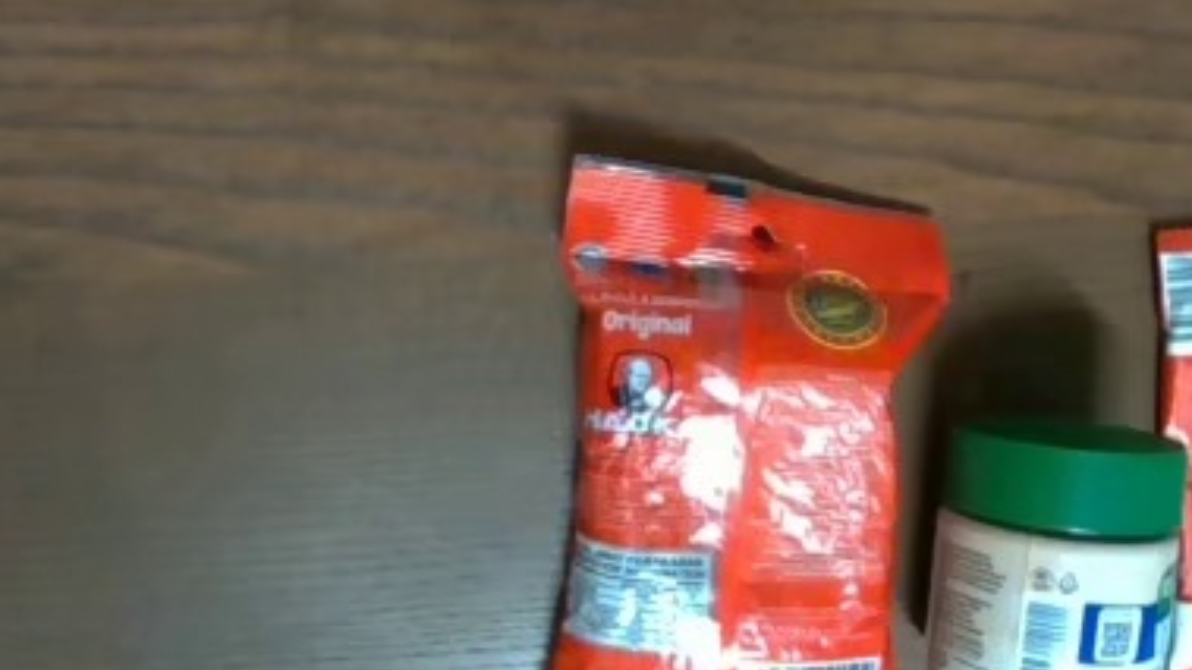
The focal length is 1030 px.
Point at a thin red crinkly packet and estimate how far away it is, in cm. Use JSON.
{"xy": [759, 294], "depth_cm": 28.7}
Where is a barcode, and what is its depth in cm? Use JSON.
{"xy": [1187, 265], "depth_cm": 32.7}
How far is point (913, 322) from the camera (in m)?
0.295
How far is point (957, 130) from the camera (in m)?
0.317
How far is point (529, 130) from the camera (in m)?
0.299
